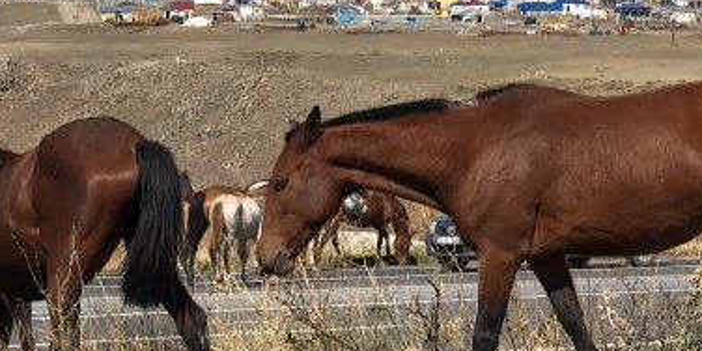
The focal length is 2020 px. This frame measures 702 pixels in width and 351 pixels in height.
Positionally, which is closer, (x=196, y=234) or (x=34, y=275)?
(x=34, y=275)

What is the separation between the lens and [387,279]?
23182 millimetres

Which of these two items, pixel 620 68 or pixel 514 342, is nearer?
pixel 514 342

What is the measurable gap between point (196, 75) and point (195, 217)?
53200mm

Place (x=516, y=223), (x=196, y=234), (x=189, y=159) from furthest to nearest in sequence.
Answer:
1. (x=189, y=159)
2. (x=196, y=234)
3. (x=516, y=223)

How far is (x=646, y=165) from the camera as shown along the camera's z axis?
10.9m

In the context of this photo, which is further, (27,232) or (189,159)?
(189,159)

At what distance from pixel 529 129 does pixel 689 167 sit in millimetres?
884

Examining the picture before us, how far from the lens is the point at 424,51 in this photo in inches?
3125

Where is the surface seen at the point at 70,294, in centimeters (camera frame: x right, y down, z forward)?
(-162, 68, 1166)

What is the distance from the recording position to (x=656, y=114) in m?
11.0

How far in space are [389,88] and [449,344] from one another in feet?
170

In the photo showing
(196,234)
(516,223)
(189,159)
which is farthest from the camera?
(189,159)

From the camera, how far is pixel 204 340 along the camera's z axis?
11.3 metres

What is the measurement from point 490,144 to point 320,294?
3151 millimetres

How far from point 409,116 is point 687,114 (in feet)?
4.96

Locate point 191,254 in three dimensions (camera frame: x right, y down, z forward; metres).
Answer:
(-1.07, 0.53, 13.58)

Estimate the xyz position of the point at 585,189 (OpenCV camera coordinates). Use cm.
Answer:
(125, 7, 1080)

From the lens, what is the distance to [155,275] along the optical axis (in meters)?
11.4

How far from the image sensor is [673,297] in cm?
1346

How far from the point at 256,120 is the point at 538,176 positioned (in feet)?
171

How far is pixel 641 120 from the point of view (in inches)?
433

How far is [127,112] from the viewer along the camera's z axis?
67.1m
